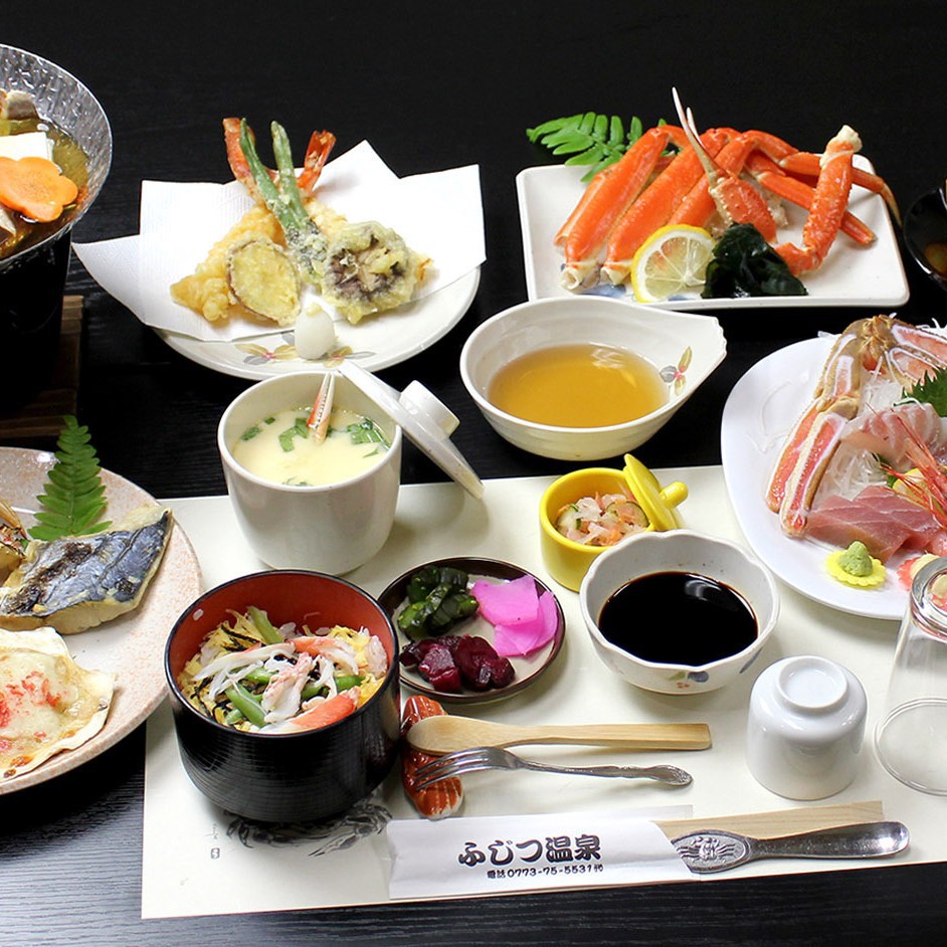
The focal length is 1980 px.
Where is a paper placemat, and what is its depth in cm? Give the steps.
Pixel: (546, 702)
Edge pixels: (148, 780), (890, 659)
Span in pixels = sqrt((890 - 148)^2 + (780 - 659)^2) = 752 px
Physical span ≈ 36.3 cm
Depth = focal length * physical span / span in pixels = 1980 * 36.3 / 752 = 95.6 cm
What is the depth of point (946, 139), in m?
1.344
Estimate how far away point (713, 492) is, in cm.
108.5
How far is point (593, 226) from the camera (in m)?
1.224
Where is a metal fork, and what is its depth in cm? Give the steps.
Pixel: (517, 762)
Edge pixels: (422, 766), (690, 774)
Span in pixels = sqrt((690 - 422)^2 + (774 - 766)^2) = 268 px
Physical span ≈ 12.6 cm
Depth = focal length * physical span / span in pixels = 1980 * 12.6 / 268 = 93.1 cm
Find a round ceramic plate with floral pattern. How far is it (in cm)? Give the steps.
Pixel: (352, 341)
Edge pixels: (171, 347), (463, 314)
Span in pixels = sqrt((463 - 171)^2 + (347 - 314)^2) = 294 px
Physical span ≈ 17.4 cm
Depth = focal length * physical span / span in pixels = 1980 * 17.4 / 294 = 117.2 cm
